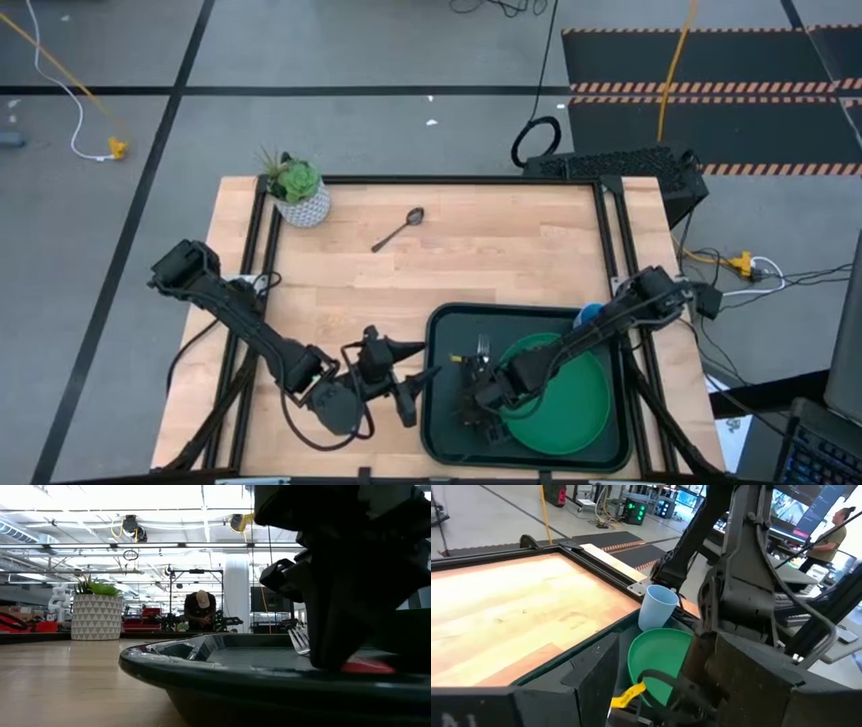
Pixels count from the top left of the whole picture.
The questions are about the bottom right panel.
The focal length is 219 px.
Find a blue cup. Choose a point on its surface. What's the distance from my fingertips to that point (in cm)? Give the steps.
Where the fingertips would meet: at (668, 646), depth ≈ 11.0 cm
Blue cup: at (657, 607), depth ≈ 48.9 cm
Forward = object depth - fingertip depth = 48.9 - 11.0 = 37.9 cm
Right of the fingertips ≈ 0.9 cm
Down from the fingertips ≈ -2.0 cm
Distance = √(forward² + right² + down²) = √(37.9² + 0.9² + (-2.0)²) = 38.0 cm
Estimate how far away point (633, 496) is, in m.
4.747
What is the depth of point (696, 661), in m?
0.231
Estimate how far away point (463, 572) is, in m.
0.486
